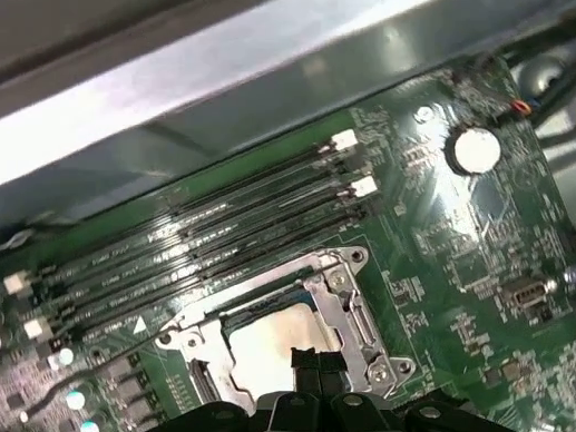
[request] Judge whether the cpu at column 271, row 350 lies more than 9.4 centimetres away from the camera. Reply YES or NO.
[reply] YES
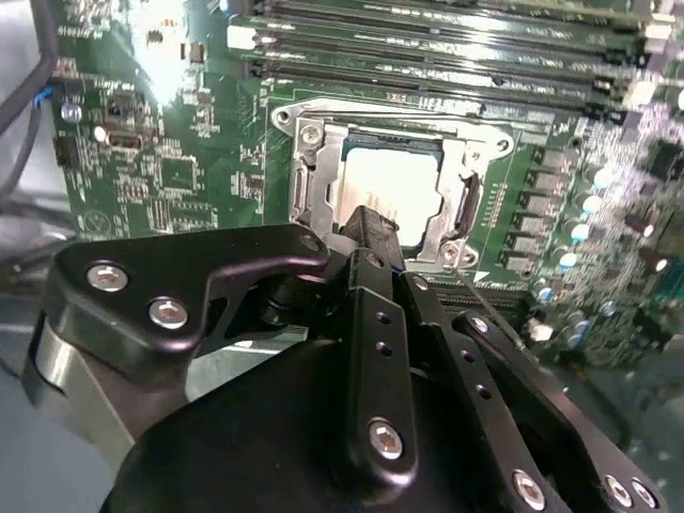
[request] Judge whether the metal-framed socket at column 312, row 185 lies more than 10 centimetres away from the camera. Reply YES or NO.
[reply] YES
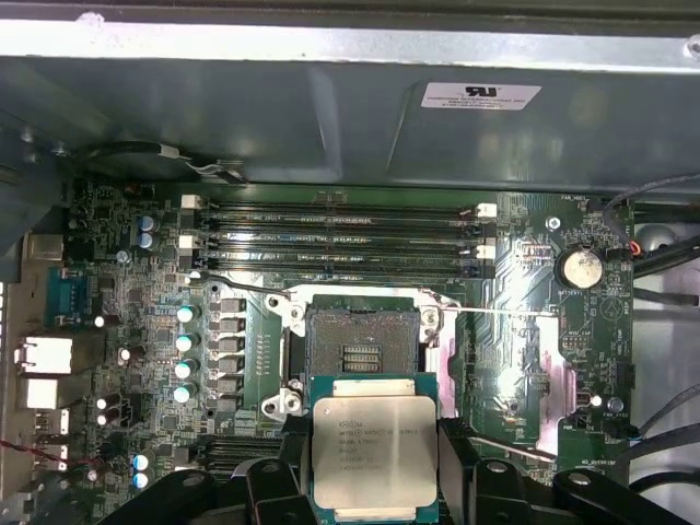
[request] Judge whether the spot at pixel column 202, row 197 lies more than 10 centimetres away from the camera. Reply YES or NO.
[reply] YES
